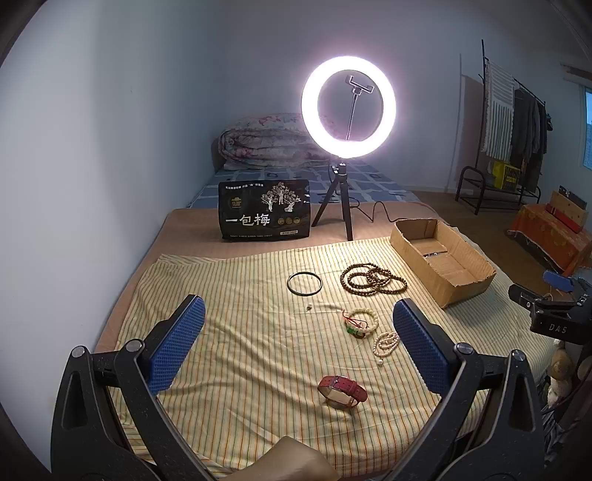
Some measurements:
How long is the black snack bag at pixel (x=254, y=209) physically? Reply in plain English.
Taking its longest dimension, the black snack bag at pixel (x=254, y=209) measures about 0.237 meters.
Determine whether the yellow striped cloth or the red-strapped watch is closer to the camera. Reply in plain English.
When the yellow striped cloth and the red-strapped watch are compared by distance to the camera, the closer is the red-strapped watch.
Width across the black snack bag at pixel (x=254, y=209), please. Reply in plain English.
The black snack bag at pixel (x=254, y=209) measures 0.153 meters across.
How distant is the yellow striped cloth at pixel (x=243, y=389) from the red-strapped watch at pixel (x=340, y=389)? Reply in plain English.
The real-world distance between the red-strapped watch at pixel (x=340, y=389) and the yellow striped cloth at pixel (x=243, y=389) is approximately 0.135 meters.
